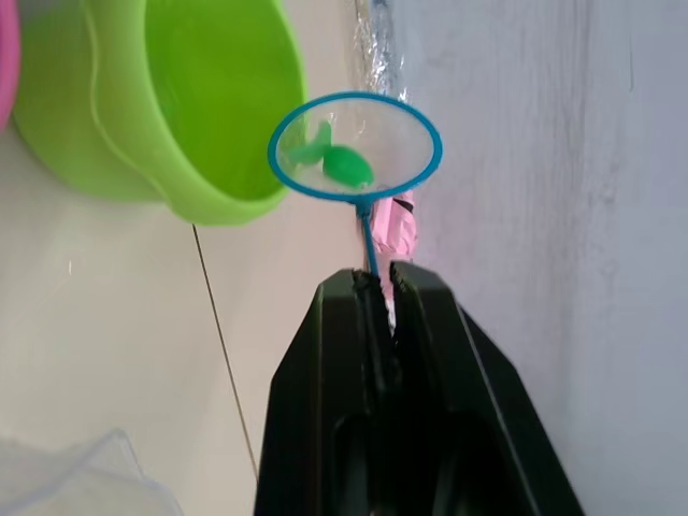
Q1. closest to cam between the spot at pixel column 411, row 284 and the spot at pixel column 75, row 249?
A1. Looks like the spot at pixel column 411, row 284.

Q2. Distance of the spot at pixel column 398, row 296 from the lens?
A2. About 0.079 metres from the camera.

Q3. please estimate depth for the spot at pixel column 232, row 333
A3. Maybe 0.318 metres.

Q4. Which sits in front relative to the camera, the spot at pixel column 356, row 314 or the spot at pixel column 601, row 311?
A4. The nearer one is the spot at pixel column 356, row 314.

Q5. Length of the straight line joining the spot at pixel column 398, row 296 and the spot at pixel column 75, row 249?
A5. My estimate is 0.190 metres.

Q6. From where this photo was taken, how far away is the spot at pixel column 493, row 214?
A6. The depth is 0.690 metres.

